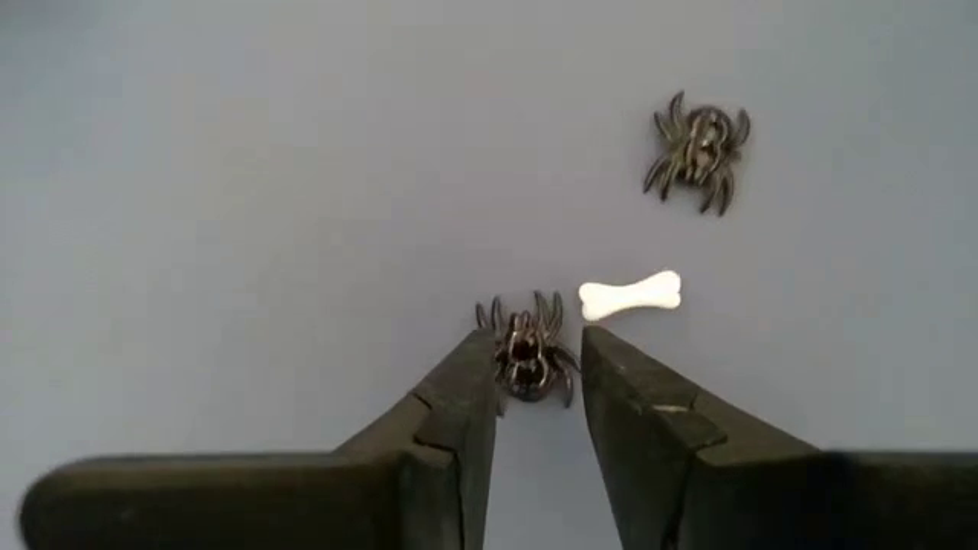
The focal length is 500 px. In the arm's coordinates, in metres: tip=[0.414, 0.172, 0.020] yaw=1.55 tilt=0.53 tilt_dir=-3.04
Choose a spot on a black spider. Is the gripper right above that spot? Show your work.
Black spider: pixel (524, 347)
Going straight down, the gripper lands at: (534, 358)
Gap right in the picture ≈ -0.003 m
Gap up in the picture ≈ 0.003 m
Picture right, in the arm's axes = (cos(yaw), sin(yaw)) = (cos(1.55), sin(1.55)) = (0.021, 1.000)
Picture up, in the arm's axes = (-sin(yaw), cos(yaw)) = (-1.000, 0.021)
Move = gap right × picture right + gap up × picture up = -0.003 × (0.021, 1.000) + 0.003 × (-1.000, 0.021) = (-0.003, -0.003) m
Target = tip + move = (0.414, 0.172) + (-0.003, -0.003) = (0.411, 0.169) m
Distance to move = √((-0.003)² + (-0.003)²) = 0.004 m
Lined up (within 0.02 m)? 0.004 < 0.02, so yes
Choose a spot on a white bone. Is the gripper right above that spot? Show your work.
White bone: pixel (630, 295)
Going straight down, the gripper lands at: (534, 358)
Gap right in the picture ≈ 0.024 m
Gap up in the picture ≈ 0.015 m
Picture right, in the arm's axes = (cos(yaw), sin(yaw)) = (cos(1.55), sin(1.55)) = (0.021, 1.000)
Picture up, in the arm's axes = (-sin(yaw), cos(yaw)) = (-1.000, 0.021)
Move = gap right × picture right + gap up × picture up = 0.024 × (0.021, 1.000) + 0.015 × (-1.000, 0.021) = (-0.014, 0.024) m
Target = tip + move = (0.414, 0.172) + (-0.014, 0.024) = (0.400, 0.196) m
Distance to move = √((-0.014)² + 0.024²) = 0.028 m
Lined up (within 0.02 m)? 0.028 ≥ 0.02, so no
